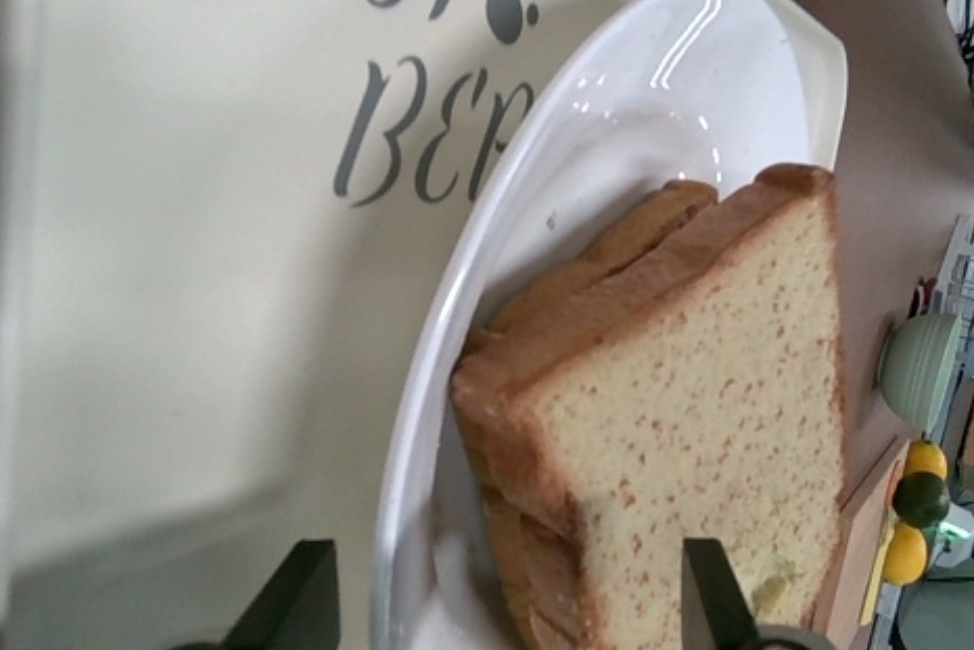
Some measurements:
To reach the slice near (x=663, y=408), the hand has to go right.
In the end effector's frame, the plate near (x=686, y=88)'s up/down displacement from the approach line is 10.6 cm up.
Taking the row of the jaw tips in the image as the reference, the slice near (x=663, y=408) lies above it.
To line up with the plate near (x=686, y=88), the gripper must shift right.
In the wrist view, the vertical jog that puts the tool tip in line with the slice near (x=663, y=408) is 3.0 cm up.
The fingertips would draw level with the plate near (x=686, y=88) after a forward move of 7.1 cm.
